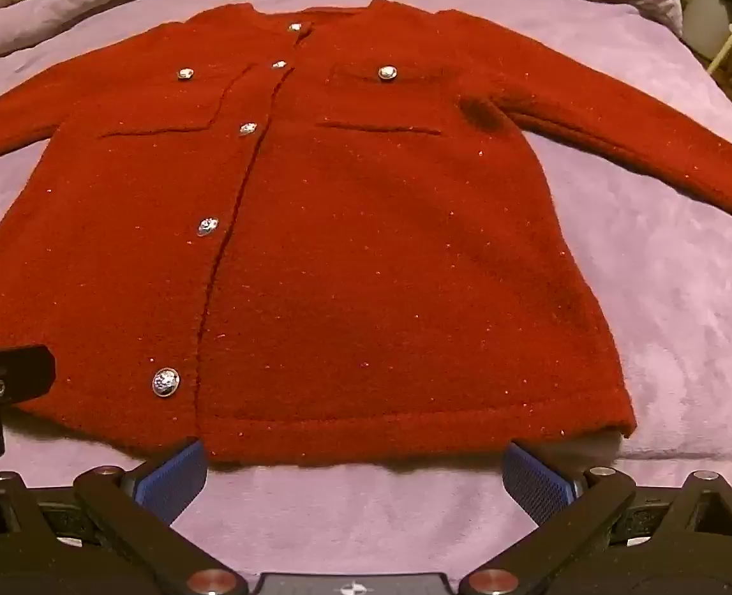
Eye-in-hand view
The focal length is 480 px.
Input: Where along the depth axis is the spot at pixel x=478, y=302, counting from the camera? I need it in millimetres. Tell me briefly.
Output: 277 millimeters.
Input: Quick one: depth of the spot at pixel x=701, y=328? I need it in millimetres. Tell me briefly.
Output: Depth: 275 millimeters.
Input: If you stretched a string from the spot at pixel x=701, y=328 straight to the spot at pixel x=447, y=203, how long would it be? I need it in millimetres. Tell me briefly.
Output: Roughly 205 millimeters.
